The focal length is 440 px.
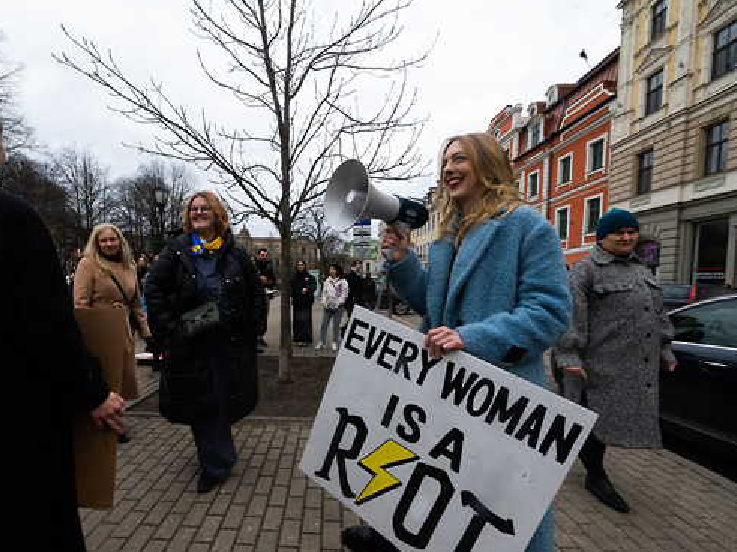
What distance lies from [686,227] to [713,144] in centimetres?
337

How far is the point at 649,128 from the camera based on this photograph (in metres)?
23.4

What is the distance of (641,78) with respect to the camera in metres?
24.0

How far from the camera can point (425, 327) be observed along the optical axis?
1.98m

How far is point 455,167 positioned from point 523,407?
93 cm

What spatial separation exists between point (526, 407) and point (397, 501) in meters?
0.64

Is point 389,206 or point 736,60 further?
point 736,60

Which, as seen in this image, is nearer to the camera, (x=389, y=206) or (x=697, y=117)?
(x=389, y=206)

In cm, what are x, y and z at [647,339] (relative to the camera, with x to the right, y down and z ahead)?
(179, 44, 316)

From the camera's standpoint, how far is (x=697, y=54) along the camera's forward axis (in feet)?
69.6

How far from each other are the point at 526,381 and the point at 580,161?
32.0m

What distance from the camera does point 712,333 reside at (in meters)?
4.24

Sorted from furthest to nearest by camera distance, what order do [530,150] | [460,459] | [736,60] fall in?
[530,150] > [736,60] > [460,459]

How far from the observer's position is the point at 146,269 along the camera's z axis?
33.7 ft

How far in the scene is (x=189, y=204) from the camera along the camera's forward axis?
315 centimetres

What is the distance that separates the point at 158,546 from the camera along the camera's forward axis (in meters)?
2.29

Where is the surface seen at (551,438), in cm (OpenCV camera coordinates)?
(57, 52, 146)

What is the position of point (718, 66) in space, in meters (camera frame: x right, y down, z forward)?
(13.74, -8.25, 20.52)

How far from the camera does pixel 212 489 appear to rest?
3.00 m

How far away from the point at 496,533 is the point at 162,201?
12.9m

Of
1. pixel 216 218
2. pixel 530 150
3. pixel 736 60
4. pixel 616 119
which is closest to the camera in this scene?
pixel 216 218

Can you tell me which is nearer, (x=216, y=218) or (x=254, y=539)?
(x=254, y=539)

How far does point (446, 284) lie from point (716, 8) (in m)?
24.8
